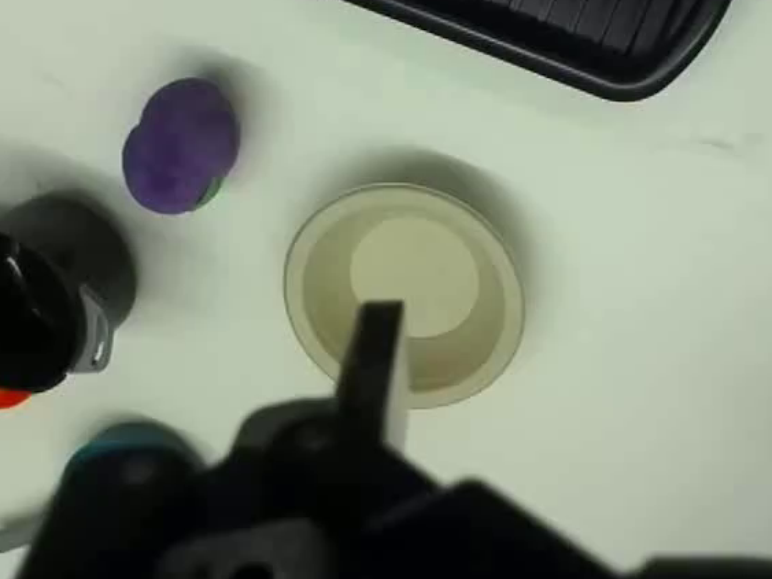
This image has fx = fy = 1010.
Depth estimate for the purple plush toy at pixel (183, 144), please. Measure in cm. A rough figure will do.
It's about 59 centimeters away.

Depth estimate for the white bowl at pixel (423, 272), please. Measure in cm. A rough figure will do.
It's about 67 centimeters away.

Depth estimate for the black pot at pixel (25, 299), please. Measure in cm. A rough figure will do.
It's about 66 centimeters away.

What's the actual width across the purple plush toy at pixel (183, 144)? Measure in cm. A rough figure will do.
Roughly 6 centimeters.

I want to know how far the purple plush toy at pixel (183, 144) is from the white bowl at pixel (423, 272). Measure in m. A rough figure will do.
Best guess: 0.18 meters.

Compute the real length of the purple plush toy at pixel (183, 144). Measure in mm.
About 90 millimeters, I think.

